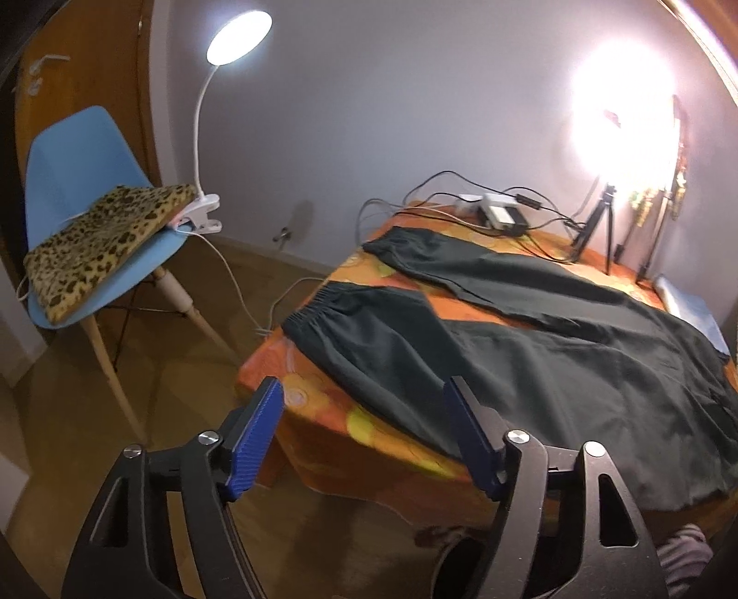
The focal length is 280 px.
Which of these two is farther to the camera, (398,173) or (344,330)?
(398,173)

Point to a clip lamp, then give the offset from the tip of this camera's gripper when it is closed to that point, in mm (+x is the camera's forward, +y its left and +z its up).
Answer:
(202, 210), offset (303, 293, 208)

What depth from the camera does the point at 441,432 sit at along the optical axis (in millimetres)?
228

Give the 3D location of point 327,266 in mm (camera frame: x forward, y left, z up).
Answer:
(1013, 133, 145)

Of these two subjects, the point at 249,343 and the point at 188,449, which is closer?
the point at 188,449

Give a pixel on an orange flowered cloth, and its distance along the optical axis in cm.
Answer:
[322, 414], 25.3 cm

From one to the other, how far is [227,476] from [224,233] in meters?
1.330

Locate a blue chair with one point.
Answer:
[69, 152]

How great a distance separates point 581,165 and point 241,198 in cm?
114.3

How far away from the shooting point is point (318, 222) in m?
0.920

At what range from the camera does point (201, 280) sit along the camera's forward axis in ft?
3.268

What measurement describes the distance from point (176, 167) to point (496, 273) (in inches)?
59.65

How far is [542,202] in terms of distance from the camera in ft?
1.840

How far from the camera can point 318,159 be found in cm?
77.7

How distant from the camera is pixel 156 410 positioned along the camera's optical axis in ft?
1.879

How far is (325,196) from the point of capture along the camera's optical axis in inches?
33.37

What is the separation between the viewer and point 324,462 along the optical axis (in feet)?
0.950

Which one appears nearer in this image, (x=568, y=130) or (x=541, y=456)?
(x=541, y=456)

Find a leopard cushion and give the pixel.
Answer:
(106, 243)

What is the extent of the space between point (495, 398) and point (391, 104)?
0.700 metres

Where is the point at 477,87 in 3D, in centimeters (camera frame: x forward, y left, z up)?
(47.7, -26.2, 50.9)
